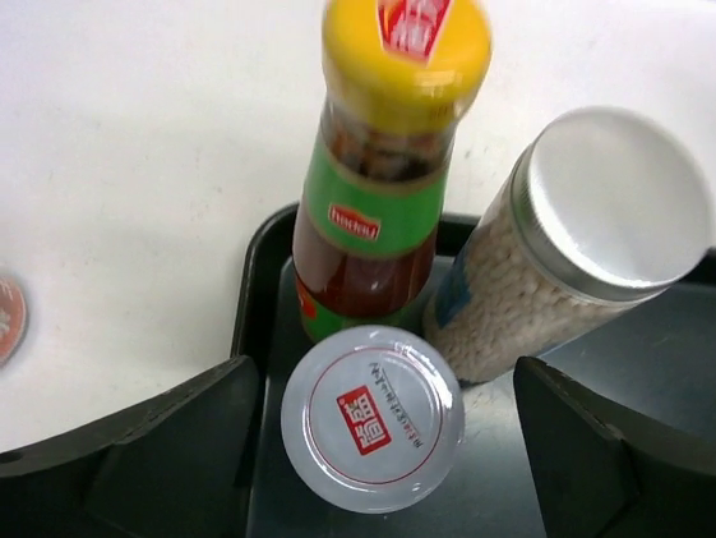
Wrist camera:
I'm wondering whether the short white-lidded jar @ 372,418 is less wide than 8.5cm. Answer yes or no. Yes.
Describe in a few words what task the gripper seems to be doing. Picking up or placing a container
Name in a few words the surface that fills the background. A white tabletop
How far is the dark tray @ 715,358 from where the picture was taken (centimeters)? 29.9cm.
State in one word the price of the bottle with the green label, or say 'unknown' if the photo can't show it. Unknown
